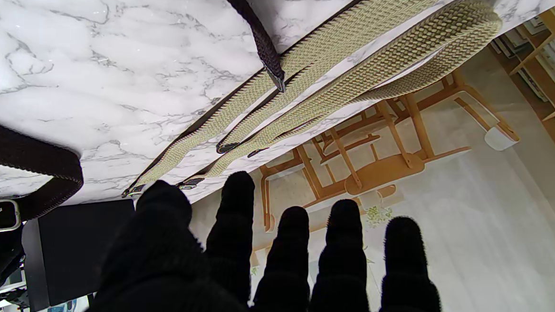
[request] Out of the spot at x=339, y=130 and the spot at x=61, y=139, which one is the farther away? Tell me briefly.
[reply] It's the spot at x=339, y=130.
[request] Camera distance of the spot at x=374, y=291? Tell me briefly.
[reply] It's roughly 55.7 cm from the lens.
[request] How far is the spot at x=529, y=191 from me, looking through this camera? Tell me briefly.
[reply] The camera is 48.4 cm from the spot at x=529, y=191.
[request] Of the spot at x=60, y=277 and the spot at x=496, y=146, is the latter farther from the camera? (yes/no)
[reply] Yes.
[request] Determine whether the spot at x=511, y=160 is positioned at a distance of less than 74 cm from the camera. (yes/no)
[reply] Yes.
